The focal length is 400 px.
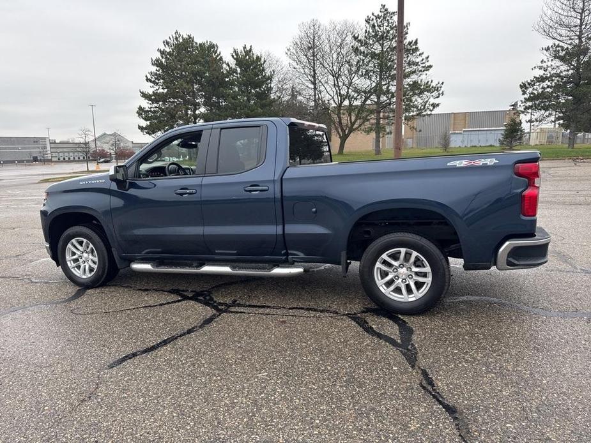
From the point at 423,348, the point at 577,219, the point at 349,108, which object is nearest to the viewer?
the point at 423,348

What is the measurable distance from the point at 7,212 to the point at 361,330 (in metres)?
13.3

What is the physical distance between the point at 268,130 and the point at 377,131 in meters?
37.8

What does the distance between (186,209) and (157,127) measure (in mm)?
38397

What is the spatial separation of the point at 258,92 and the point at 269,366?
37112mm

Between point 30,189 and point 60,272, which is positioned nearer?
point 60,272

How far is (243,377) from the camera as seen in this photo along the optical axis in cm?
288

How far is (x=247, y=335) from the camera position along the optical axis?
353 cm

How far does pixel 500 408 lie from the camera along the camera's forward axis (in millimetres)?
2457

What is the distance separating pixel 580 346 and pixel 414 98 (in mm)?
36851

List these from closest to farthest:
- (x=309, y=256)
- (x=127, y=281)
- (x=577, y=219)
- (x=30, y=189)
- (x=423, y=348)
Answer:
(x=423, y=348) → (x=309, y=256) → (x=127, y=281) → (x=577, y=219) → (x=30, y=189)

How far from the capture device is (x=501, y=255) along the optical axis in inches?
140

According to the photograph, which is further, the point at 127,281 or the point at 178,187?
the point at 127,281

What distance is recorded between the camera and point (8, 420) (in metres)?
2.47

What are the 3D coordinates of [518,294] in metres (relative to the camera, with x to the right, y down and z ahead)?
(2.42, 0.80, 4.34)

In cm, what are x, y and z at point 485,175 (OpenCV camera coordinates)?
(166, -40, 347)

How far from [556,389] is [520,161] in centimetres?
181

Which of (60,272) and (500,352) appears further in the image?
(60,272)

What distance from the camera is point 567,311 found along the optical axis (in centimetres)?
383

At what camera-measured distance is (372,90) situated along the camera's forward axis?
37.7 meters

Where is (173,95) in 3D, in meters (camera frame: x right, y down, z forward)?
(-12.18, -12.59, 39.84)

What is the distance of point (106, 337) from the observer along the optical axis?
3570 mm

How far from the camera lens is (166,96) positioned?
40.0 meters
